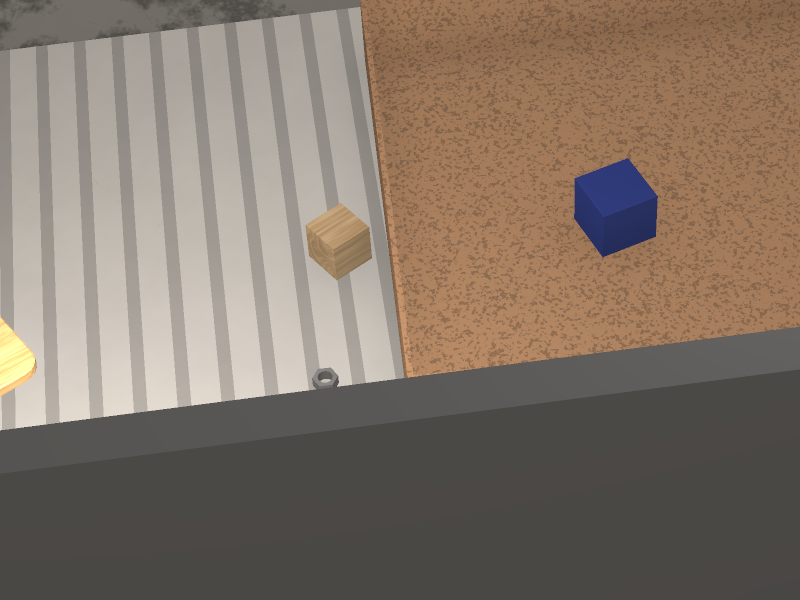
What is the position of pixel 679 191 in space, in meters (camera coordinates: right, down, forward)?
(0.210, -0.082, 1.706)

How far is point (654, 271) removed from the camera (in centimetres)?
165.4

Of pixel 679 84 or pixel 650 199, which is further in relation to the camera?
pixel 679 84

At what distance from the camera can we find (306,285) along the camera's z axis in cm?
166.6

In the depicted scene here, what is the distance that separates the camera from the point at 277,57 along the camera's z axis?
1.83m

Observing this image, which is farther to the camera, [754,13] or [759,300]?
[754,13]

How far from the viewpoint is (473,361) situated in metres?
1.61

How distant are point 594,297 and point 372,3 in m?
0.31

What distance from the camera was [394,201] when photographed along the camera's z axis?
171.4cm

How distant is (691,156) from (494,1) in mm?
203

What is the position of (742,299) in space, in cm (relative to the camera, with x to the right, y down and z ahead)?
(24.6, 0.0, 163.2)

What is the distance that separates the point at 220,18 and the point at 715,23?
463 mm

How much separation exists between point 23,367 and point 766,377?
0.64 meters

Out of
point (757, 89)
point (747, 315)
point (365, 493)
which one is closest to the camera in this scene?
point (365, 493)

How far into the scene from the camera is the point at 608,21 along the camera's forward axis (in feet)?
5.95

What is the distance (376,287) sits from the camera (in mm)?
1661

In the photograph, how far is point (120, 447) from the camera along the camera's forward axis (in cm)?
81.9
